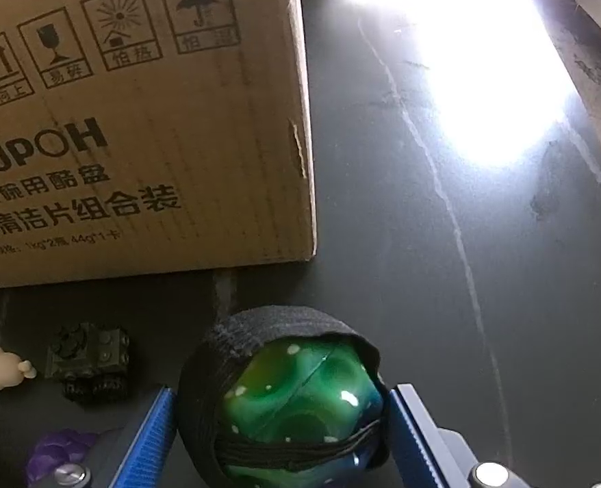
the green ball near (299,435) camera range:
3.7 in
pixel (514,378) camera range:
5.8 in
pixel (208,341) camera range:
4.4 in
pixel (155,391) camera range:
4.2 in
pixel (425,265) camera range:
7.3 in
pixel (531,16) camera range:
15.3 in
